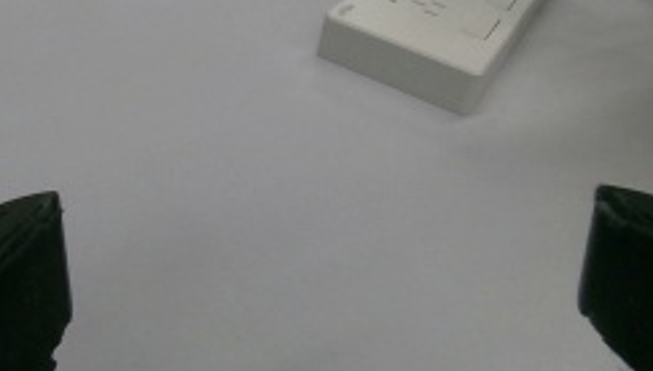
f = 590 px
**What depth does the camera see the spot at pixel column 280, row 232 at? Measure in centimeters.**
22.2

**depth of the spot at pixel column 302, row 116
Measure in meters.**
0.278

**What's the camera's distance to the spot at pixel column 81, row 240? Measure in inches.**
8.0

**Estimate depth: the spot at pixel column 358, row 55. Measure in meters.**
0.306

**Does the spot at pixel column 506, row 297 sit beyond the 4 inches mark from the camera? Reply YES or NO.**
YES.

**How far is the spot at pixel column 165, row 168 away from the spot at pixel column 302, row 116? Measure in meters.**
0.073

